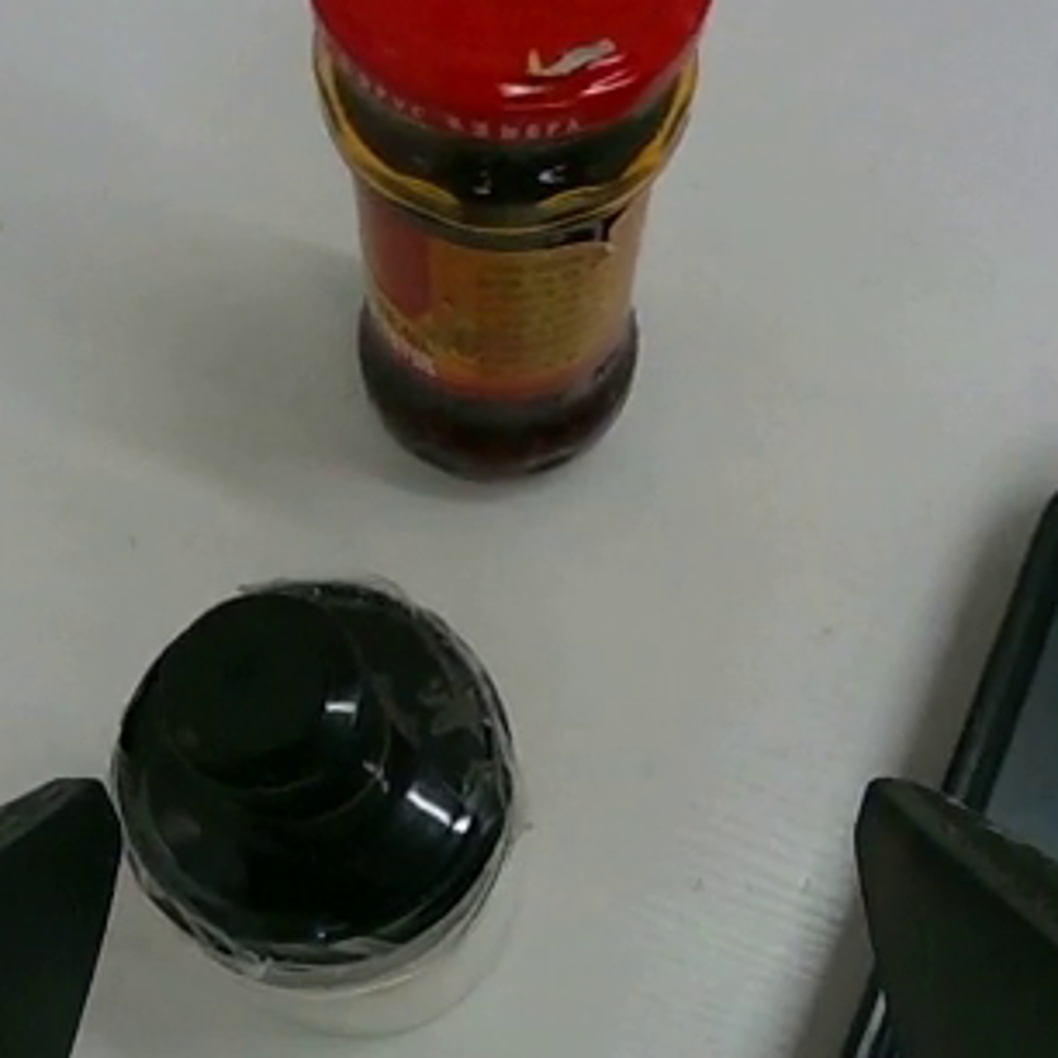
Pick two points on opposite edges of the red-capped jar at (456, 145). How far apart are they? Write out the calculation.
Real span ~ 5.7 cm
Endpoints: (340, 145), (672, 145)
Span in the image = 672 - 340 = 332 px
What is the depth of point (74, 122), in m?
0.36
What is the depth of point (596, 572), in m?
0.32
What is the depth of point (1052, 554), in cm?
30.3
